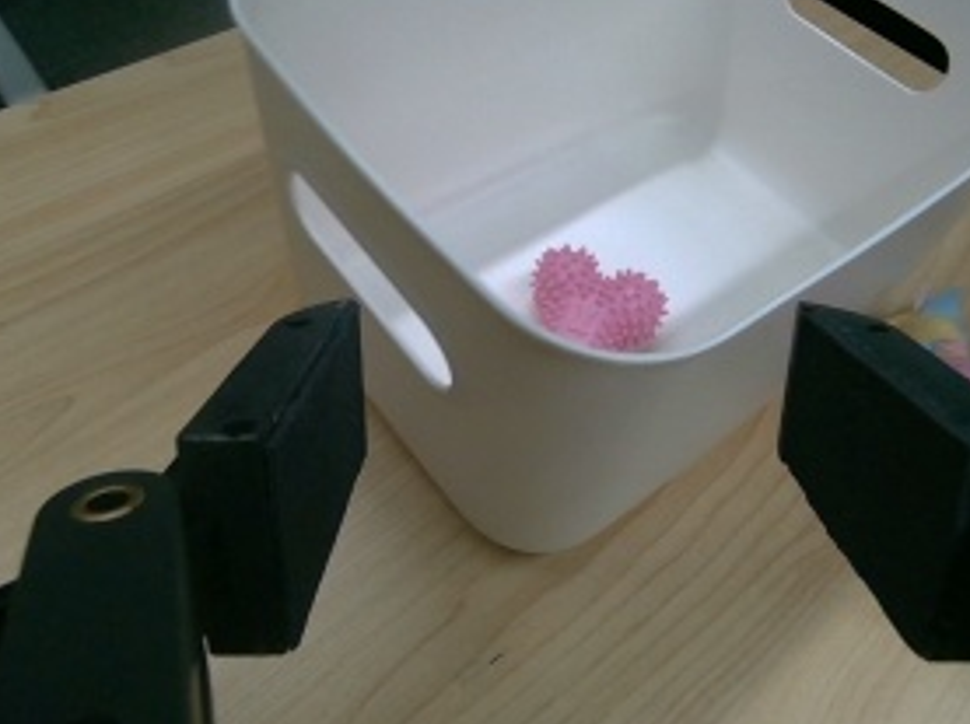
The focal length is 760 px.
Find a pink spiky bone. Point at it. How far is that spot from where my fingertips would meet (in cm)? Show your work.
Where the fingertips would meet: pixel (565, 365), depth ≈ 11.4 cm
Pink spiky bone: pixel (600, 309), depth ≈ 30.5 cm
Ahead = object depth − fingertip depth = 30.5 − 11.4 = 19.1 cm
Right of the fingertips ≈ 3.0 cm
Down from the fingertips ≈ -1.0 cm
Distance = √(ahead² + right² + down²) = √(19.1² + 3.0² + (-1.0)²) = 19.4 cm
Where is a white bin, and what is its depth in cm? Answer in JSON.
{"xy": [548, 78], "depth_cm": 35.6}
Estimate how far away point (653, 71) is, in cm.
39.5
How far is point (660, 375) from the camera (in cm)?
16.2
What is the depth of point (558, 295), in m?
0.308
